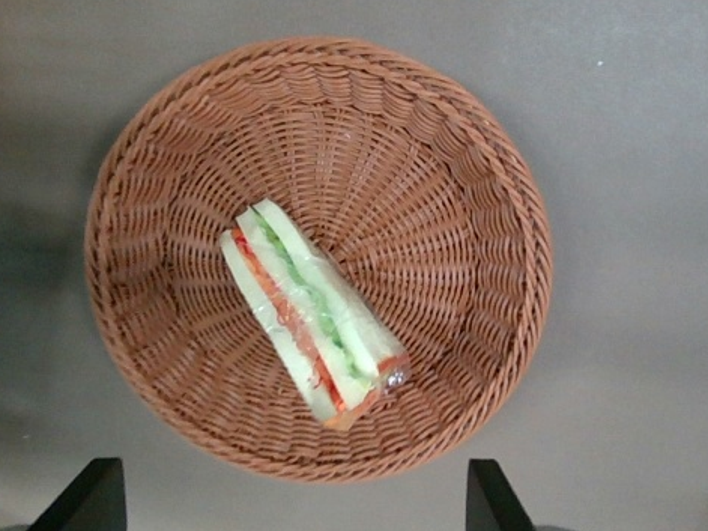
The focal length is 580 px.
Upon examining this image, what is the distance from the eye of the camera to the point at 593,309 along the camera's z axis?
0.419 meters

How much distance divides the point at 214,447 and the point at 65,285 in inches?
6.56

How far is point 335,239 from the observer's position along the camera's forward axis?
398 millimetres

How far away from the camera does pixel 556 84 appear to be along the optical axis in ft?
1.235

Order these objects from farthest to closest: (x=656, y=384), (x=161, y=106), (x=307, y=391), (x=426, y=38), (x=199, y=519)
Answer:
(x=199, y=519)
(x=656, y=384)
(x=426, y=38)
(x=161, y=106)
(x=307, y=391)

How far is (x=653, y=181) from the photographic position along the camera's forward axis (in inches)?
15.40

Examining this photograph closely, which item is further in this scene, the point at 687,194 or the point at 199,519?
the point at 199,519

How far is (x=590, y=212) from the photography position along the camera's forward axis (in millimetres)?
399

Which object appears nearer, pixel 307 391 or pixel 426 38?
pixel 307 391

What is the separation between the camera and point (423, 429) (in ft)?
1.326

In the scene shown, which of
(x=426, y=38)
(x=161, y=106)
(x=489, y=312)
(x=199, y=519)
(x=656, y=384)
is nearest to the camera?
(x=161, y=106)

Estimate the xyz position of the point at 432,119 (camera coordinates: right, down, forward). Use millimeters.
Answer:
(46, -86, 349)

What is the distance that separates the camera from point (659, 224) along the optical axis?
15.73 inches

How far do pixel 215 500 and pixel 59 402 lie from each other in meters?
0.152

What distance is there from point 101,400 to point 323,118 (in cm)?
28.7

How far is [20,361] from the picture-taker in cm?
45.6

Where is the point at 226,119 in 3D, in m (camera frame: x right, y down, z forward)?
(-0.082, -0.094, 0.375)

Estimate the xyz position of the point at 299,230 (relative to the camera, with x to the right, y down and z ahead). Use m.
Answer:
(-0.035, -0.022, 0.374)

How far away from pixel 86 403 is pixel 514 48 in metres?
0.414

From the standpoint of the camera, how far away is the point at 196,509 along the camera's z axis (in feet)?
1.610

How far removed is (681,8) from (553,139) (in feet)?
0.341

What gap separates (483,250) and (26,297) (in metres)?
0.342
